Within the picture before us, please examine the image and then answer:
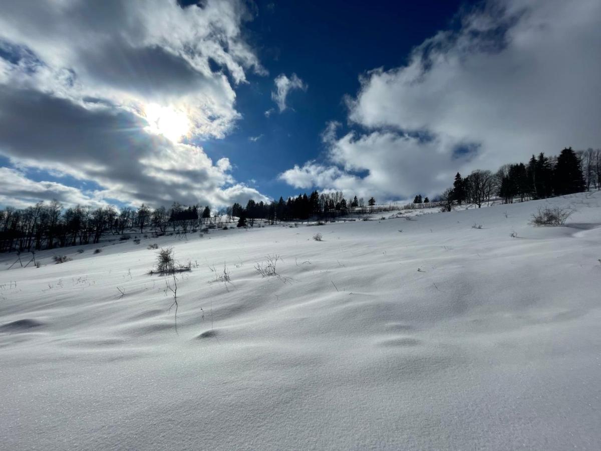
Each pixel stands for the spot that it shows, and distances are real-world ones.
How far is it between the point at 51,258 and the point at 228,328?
3013 centimetres

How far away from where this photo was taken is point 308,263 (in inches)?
163

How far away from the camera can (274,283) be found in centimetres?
309

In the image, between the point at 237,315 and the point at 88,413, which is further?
the point at 237,315

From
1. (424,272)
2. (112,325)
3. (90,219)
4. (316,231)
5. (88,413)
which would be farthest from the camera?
(90,219)

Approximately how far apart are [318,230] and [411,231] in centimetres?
574

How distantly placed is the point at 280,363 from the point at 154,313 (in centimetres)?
176

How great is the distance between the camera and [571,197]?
39.6 feet

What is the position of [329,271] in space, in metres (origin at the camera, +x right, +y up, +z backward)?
(0.44, -0.71, -3.47)

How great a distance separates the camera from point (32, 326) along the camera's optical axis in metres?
2.37

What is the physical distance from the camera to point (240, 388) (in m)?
1.22

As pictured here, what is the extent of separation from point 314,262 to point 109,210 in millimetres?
80331

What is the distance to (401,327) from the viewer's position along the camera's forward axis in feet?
6.01

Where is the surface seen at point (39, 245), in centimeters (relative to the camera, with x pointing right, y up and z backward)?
(-5447, -424, -4753)

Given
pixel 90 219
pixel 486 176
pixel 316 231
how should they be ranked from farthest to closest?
pixel 90 219 > pixel 486 176 > pixel 316 231

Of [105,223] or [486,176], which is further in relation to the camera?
[105,223]

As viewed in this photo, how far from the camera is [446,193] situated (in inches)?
2131

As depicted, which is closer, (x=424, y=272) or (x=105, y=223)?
(x=424, y=272)

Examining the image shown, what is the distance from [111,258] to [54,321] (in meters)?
10.4

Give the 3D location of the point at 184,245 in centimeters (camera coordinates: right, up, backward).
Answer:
(-695, -119, -1364)

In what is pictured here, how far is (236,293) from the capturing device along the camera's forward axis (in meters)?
2.79

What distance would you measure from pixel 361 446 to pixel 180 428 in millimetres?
785

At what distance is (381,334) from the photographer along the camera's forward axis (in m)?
1.73
